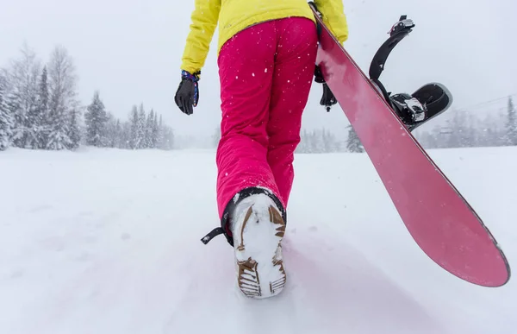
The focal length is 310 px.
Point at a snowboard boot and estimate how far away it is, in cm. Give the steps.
Position in the image: (258, 246)
Endpoints: (254, 194), (262, 298)
Size in the image = √((262 − 254)² + (298 − 194)²) = 104 px
Physical size ≈ 24.5 cm
Depth = focal length × physical size / size in the image = 310 × 24.5 / 104 = 73.0 cm
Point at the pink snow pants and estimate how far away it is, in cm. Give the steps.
Position in the image: (263, 105)
Endpoints: (220, 217), (282, 19)
Size in the image = √((282 − 220)² + (217 − 19)²) = 207 px
Physical size ≈ 66.7 cm
Depth = focal length × physical size / size in the image = 310 × 66.7 / 207 = 99.9 cm
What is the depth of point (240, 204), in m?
0.73
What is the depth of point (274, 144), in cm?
111.7
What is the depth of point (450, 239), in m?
0.71
